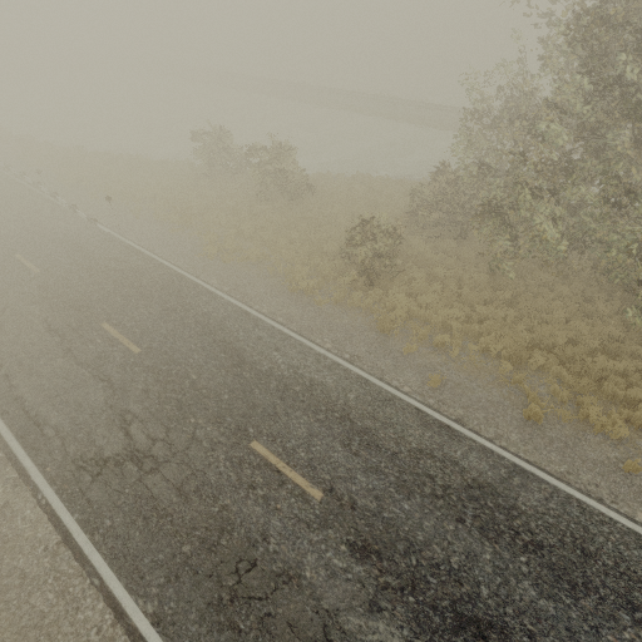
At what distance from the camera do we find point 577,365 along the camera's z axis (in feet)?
37.4

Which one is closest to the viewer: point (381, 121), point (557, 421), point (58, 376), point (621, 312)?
point (557, 421)

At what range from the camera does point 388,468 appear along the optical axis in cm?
931

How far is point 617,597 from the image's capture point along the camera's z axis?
23.3ft

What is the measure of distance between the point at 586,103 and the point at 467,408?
8.60 meters

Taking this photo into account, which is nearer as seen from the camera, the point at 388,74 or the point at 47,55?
the point at 388,74

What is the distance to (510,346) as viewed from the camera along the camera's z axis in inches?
467

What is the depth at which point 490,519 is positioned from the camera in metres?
8.29

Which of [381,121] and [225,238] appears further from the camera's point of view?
[381,121]

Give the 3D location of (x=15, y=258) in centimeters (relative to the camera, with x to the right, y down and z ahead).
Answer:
(-1265, -262, 1750)

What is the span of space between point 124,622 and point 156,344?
7398 millimetres

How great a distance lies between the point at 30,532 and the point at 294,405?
6131 mm

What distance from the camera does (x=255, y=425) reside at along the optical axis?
34.1 ft

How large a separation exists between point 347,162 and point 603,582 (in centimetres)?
2666

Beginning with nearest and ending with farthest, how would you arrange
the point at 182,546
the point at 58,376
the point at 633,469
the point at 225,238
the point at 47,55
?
1. the point at 182,546
2. the point at 633,469
3. the point at 58,376
4. the point at 225,238
5. the point at 47,55

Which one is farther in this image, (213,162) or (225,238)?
(213,162)

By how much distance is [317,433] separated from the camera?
1014 centimetres

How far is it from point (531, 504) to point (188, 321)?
11.2m

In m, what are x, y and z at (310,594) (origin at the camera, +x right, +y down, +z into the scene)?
(-0.17, 5.01, 7.47)

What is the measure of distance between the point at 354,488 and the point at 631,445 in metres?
7.13
